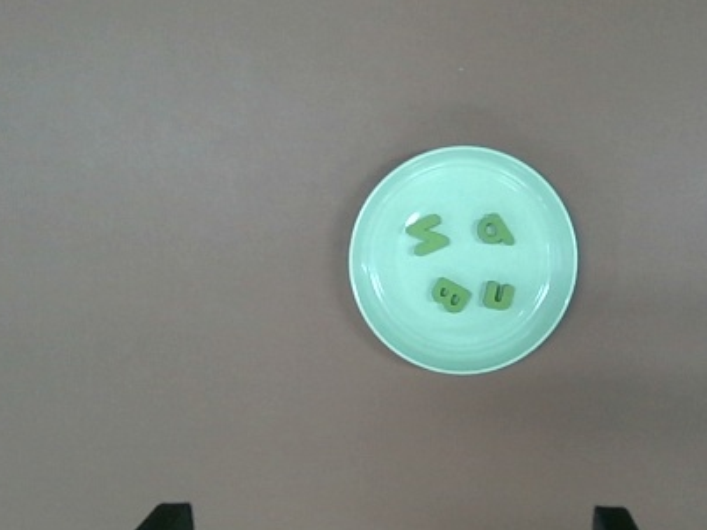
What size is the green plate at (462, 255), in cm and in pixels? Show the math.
Actual size ≈ 19.9 cm
Edges: (349, 259), (576, 259)
Size in the image = 576 − 349 = 227 px
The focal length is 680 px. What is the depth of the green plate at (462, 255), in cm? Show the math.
Depth = focal length × actual size / size in the image = 680 × 19.9 / 227 = 59.6 cm
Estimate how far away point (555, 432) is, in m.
0.64
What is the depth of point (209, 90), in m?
0.59
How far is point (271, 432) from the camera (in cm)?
63.1
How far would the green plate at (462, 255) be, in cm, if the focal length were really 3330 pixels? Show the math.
Depth = focal length × actual size / size in the image = 3330 × 19.9 / 227 = 291.9 cm
